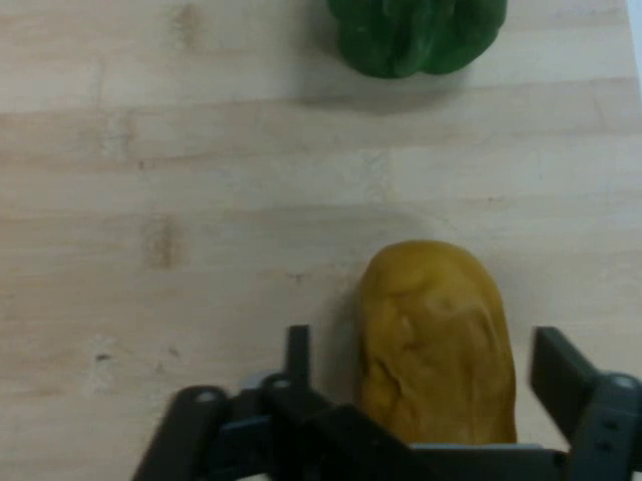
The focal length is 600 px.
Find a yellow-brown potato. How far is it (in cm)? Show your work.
Position in the image: (437, 383)
Edges: (362, 342), (509, 342)
Apparent size = 509 - 362 = 147 px
Real size ~ 4.4 cm
Depth = focal length * real size / apparent size = 600 * 4.4 / 147 = 18.0 cm
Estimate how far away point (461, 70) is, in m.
0.26
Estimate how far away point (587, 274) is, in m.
0.24
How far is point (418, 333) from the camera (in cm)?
18.3
